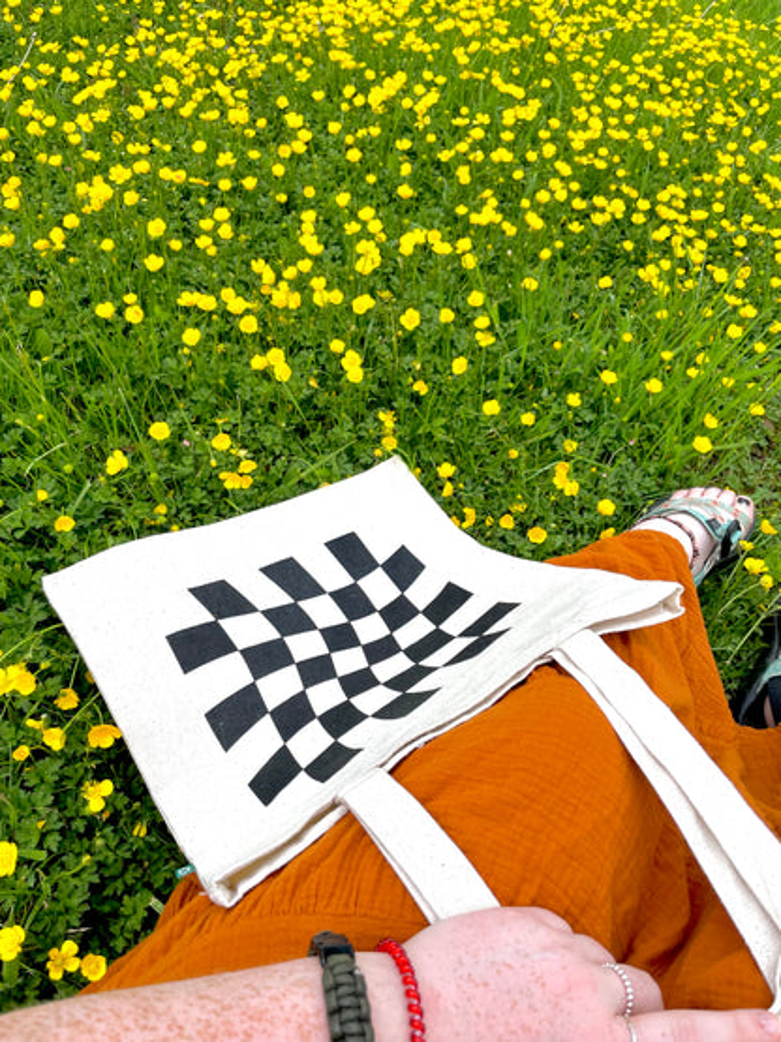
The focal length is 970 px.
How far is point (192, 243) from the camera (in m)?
1.40
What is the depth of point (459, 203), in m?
1.51
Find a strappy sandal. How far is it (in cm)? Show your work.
Position in the image: (712, 522)
Edges: (652, 504), (748, 537)
Apparent size = √((748 − 652)² + (537 − 504)²) = 102 px
Real size ≈ 12.0 cm
Depth = focal length × real size ÷ apparent size = 970 × 12.0 ÷ 102 = 114.1 cm
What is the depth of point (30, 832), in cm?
81.2
